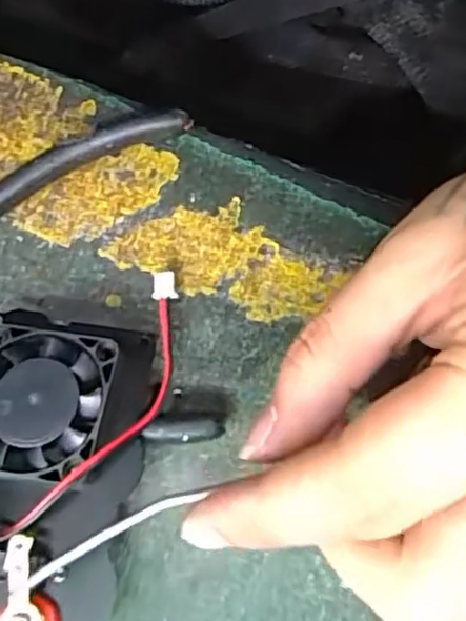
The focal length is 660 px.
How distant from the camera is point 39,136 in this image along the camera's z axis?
9.27 inches

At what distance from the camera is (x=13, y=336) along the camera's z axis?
202mm

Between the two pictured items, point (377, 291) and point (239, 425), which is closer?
point (377, 291)

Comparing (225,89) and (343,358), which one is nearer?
(343,358)

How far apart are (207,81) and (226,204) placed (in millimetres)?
121

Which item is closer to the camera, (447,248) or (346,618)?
(447,248)

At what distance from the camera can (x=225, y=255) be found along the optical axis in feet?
0.734

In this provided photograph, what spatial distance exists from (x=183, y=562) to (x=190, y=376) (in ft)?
0.171

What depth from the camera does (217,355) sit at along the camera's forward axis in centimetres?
21.9

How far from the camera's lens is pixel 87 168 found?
231 mm

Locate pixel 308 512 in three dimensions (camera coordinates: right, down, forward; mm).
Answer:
(15, 39, 141)

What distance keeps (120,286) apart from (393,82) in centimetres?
18.5

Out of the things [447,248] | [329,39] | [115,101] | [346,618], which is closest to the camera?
[447,248]

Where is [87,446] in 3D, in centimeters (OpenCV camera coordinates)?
(-3.9, 3.5, 19.1)

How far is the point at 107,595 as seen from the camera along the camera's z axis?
19.0 centimetres

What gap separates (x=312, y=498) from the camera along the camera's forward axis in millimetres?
140

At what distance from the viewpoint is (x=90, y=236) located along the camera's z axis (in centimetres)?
22.8

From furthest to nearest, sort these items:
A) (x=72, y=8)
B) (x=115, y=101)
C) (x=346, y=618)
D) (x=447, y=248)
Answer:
(x=72, y=8), (x=115, y=101), (x=346, y=618), (x=447, y=248)

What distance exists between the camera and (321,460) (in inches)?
5.55

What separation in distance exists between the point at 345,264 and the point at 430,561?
104 mm

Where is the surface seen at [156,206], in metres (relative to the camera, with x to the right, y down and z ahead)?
(-0.027, -0.037, 0.228)

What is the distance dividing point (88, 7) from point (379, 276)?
0.304 meters
